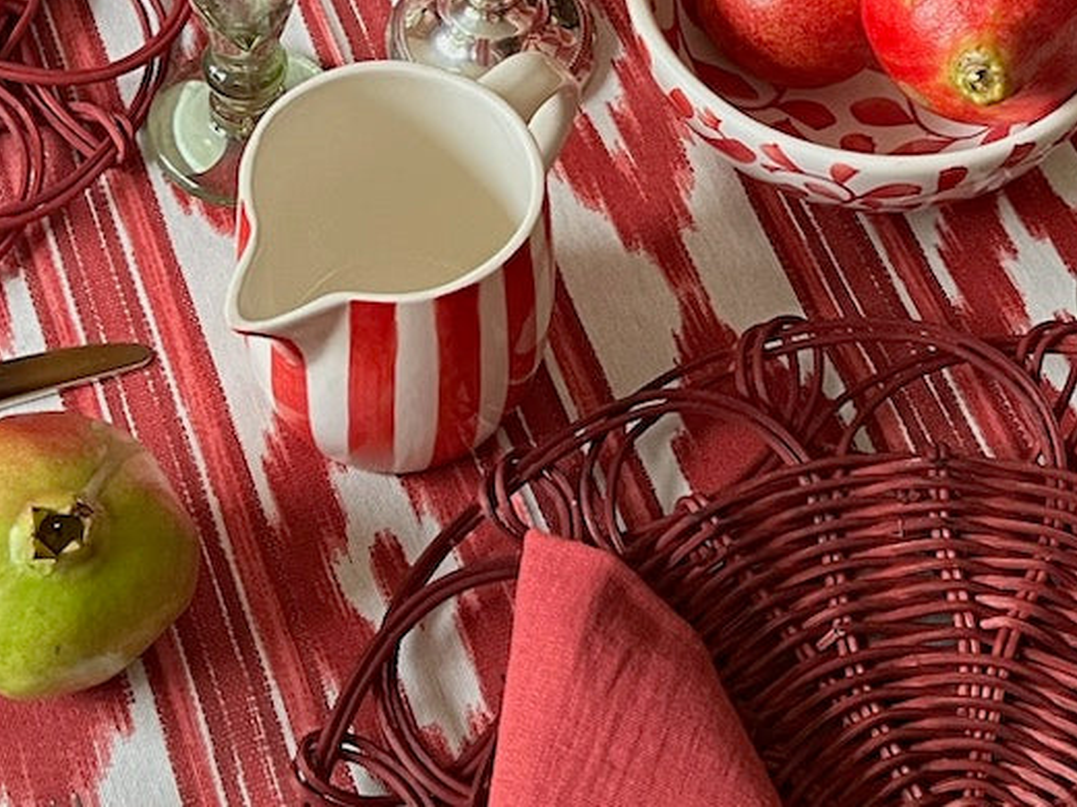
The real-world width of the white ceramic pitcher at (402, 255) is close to 12 cm.
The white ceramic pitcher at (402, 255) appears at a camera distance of 93 cm.
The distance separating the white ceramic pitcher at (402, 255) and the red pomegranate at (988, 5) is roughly 19 cm.
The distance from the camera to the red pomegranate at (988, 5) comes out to 94 cm.
